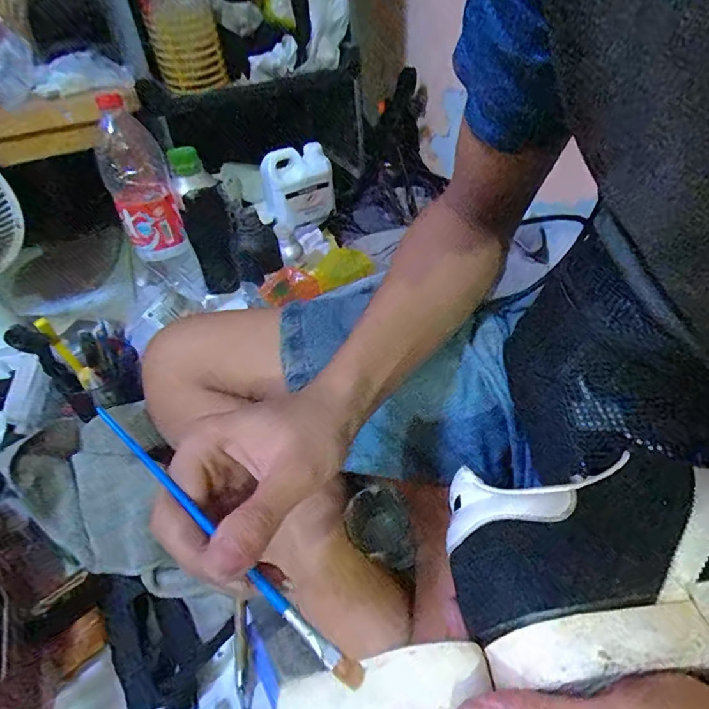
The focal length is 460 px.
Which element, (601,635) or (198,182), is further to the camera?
(198,182)

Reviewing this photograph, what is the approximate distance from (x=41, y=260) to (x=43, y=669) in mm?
727

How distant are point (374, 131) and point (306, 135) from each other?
0.523 ft

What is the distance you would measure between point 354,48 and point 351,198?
27.2cm

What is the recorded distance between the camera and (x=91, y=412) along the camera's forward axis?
49.1 cm

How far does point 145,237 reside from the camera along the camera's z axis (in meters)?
0.655

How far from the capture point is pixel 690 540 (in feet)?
0.594

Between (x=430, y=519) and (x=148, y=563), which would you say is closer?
(x=430, y=519)

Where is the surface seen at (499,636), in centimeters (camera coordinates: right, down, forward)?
(5.6, 10.8, 17.5)

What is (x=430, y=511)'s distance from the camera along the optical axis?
13.91 inches

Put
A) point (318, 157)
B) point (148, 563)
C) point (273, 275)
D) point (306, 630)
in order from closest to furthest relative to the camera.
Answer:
point (306, 630) → point (148, 563) → point (273, 275) → point (318, 157)

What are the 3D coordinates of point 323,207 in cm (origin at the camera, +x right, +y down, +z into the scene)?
(-6.0, -28.6, 88.9)

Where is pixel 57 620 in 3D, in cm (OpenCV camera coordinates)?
(-25.7, 23.0, 39.5)

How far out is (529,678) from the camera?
0.162 m

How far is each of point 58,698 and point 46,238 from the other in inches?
28.94

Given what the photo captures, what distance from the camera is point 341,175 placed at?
3.118ft

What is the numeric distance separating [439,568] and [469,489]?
150 mm

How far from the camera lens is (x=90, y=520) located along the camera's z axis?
15.91 inches

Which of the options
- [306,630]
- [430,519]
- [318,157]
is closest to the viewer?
[306,630]

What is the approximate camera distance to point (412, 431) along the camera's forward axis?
37.3 cm

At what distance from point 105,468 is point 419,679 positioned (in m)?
0.364

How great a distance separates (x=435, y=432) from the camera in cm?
36.8

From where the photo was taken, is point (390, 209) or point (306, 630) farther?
point (390, 209)
